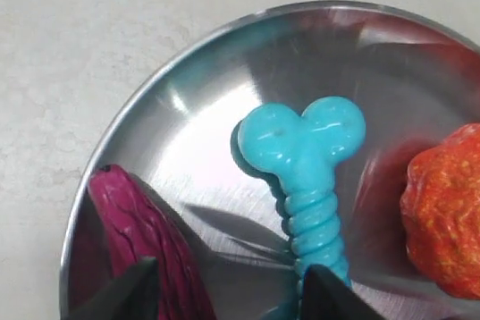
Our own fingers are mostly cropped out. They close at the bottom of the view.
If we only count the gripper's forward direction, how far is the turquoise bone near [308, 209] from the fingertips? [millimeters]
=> The turquoise bone near [308, 209]: 81 millimeters.
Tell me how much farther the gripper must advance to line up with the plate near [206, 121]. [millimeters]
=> I'd say 108 millimeters.
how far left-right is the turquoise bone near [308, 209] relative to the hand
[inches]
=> Approximately 1.5 inches to the right.
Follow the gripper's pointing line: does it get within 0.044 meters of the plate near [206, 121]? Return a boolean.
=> true
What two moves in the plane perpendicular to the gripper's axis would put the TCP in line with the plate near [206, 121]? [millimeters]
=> The gripper should go 8 millimeters to the left and 27 millimeters up.
